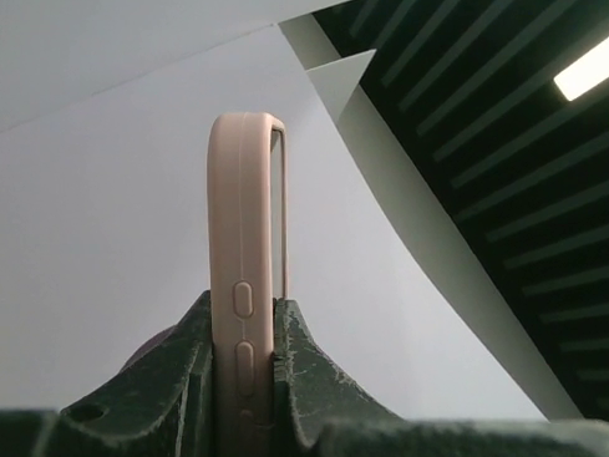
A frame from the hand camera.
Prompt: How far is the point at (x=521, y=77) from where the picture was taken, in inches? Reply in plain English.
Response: The camera sees the point at (x=521, y=77) at a depth of 85.3 in.

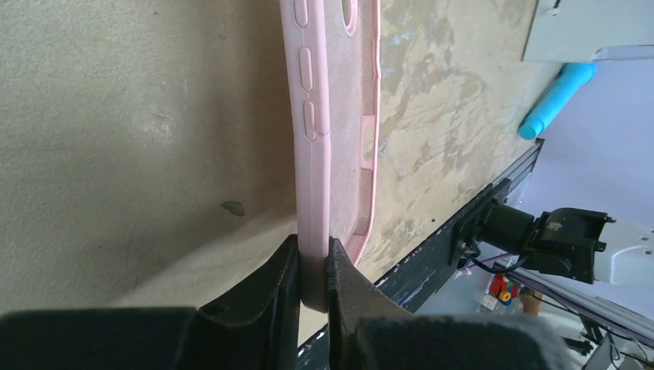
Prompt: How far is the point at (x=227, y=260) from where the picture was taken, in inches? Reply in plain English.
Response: The camera sees the point at (x=227, y=260) at a depth of 6.2 in.

